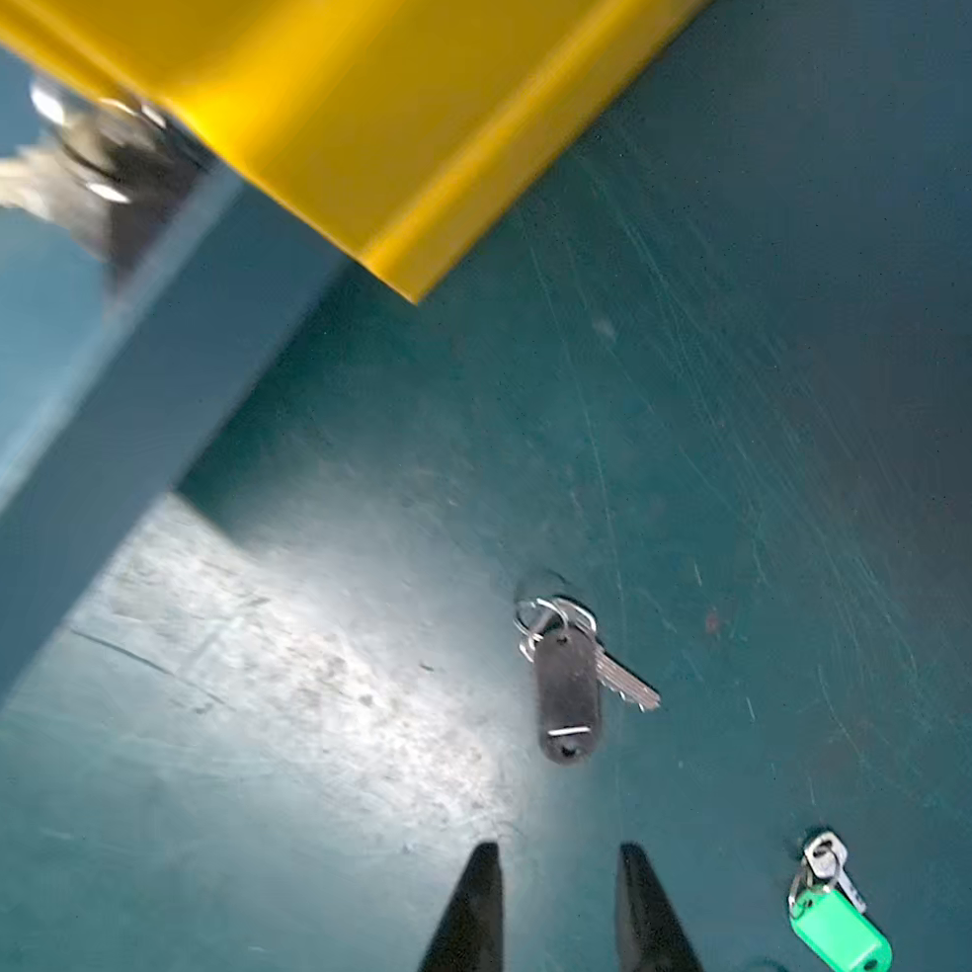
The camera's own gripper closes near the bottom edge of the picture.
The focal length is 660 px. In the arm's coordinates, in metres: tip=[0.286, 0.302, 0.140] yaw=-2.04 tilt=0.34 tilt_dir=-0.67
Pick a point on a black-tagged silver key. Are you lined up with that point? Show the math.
Black-tagged silver key: at (567, 648)
Going straight down, the gripper lands at: (515, 628)
Gap right in the picture ≈ 0.018 m
Gap up in the picture ≈ -0.008 m
Picture right, in the arm's axes = (cos(yaw), sin(yaw)) = (cos(-2.04), sin(-2.04)) = (-0.452, -0.892)
Picture up, in the arm's axes = (-sin(yaw), cos(yaw)) = (0.892, -0.452)
Move = gap right · picture right + gap up · picture up = 0.018 · (-0.452, -0.892) + (-0.008) · (0.892, -0.452) = (-0.015, -0.012) m
Goal = tip + move = (0.286, 0.302) + (-0.015, -0.012) = (0.271, 0.290) m
Length of the move = √((-0.015)² + (-0.012)²) = 0.019 m
Lined up (within 0.02 m)? 0.019 < 0.02, so yes
